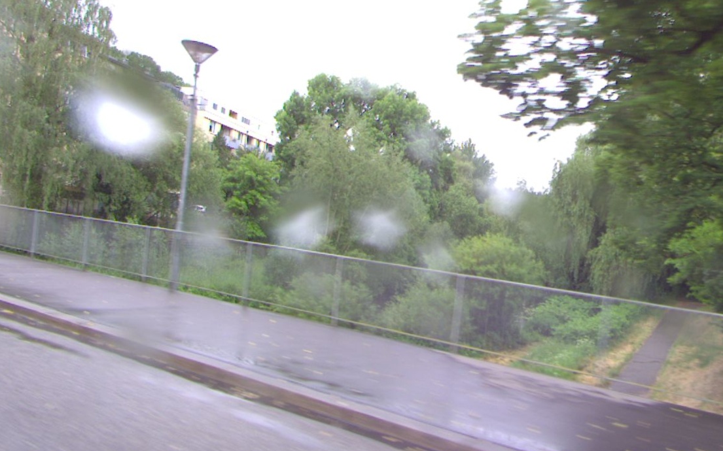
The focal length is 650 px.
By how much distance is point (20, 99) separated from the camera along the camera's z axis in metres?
40.8

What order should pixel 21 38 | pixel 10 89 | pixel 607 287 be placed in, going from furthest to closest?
pixel 607 287
pixel 21 38
pixel 10 89

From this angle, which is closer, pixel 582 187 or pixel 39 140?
pixel 39 140

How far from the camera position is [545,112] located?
8920 millimetres

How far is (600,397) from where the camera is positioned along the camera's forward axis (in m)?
23.5

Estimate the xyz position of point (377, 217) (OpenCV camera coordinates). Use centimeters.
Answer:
(135, -54, 4953)

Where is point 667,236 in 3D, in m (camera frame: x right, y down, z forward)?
(10.07, 0.34, 20.05)

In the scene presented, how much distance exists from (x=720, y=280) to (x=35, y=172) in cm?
4090

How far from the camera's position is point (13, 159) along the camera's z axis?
43.7 metres

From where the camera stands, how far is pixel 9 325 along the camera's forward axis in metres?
8.11

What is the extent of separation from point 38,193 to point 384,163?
23490mm

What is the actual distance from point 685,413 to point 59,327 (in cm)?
1899

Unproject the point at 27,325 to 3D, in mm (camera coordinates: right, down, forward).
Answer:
(-3850, 1150, 8236)

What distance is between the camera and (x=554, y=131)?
8585 mm

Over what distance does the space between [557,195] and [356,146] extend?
17.8 metres

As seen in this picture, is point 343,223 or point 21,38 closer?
point 21,38

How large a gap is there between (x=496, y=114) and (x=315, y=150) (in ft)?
146

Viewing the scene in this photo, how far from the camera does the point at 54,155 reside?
41255mm

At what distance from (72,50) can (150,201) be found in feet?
46.4

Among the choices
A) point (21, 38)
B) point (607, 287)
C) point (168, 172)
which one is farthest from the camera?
point (168, 172)

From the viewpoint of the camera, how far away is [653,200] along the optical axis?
19.9 metres

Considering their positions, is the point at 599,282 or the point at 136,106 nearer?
the point at 599,282

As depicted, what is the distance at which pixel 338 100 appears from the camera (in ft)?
265
